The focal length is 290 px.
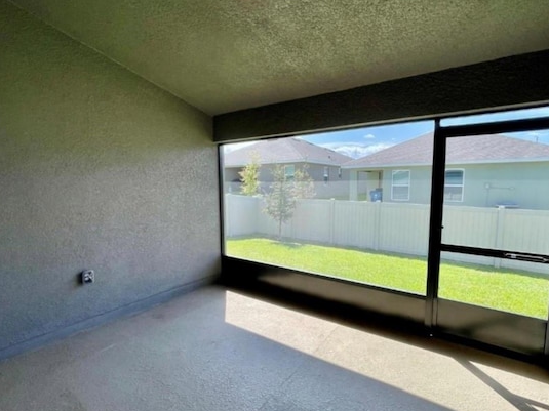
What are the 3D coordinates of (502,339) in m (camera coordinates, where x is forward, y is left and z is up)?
(2.40, -1.95, -1.15)

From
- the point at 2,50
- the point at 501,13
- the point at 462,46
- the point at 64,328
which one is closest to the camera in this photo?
the point at 501,13

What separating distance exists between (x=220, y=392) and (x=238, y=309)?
4.41ft

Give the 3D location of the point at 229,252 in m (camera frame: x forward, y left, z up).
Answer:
(4.37, 0.67, -0.71)

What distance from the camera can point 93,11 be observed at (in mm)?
2337

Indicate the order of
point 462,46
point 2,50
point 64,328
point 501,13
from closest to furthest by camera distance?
point 501,13, point 462,46, point 2,50, point 64,328

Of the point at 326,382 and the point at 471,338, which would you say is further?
the point at 471,338

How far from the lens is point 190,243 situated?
3.95m

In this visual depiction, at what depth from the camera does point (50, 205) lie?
2.71 meters

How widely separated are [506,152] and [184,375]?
123 inches

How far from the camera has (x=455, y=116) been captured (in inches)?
95.9

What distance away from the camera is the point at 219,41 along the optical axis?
239cm

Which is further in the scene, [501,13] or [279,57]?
[279,57]

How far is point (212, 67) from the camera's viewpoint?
2795 millimetres

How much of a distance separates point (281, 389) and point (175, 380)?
0.79 m

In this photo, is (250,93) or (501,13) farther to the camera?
(250,93)

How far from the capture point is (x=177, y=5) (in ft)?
6.81

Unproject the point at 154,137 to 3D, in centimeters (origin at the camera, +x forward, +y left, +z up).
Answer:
(346, 141, 80)

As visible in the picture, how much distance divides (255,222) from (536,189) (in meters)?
3.15

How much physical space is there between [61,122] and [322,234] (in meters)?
2.99

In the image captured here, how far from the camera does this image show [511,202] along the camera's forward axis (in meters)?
2.31

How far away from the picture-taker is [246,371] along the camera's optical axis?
7.42 ft

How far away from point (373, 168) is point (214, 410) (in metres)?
2.54
